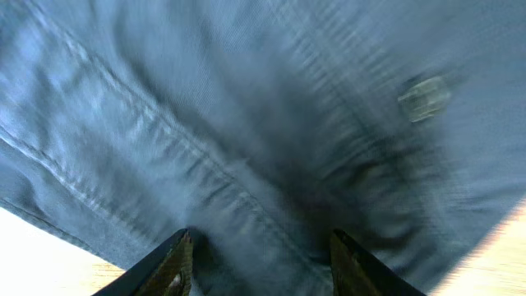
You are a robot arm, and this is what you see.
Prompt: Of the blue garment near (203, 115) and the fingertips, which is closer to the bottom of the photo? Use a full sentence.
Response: The fingertips are closer to the bottom edge than the blue garment near (203, 115).

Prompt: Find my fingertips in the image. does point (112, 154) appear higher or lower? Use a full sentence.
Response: Point (112, 154) is higher in the image.

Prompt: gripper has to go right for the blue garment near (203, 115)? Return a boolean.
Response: False

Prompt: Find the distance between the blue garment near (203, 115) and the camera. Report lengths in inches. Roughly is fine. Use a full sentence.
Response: Looking through the camera, the blue garment near (203, 115) is about 4 inches away.

